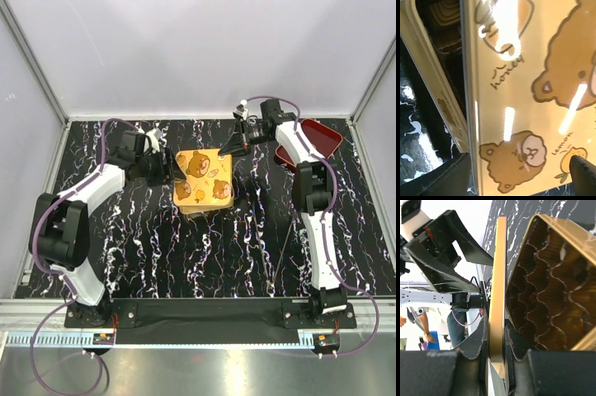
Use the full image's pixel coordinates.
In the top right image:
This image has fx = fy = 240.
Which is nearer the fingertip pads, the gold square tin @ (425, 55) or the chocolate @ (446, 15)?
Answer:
The gold square tin.
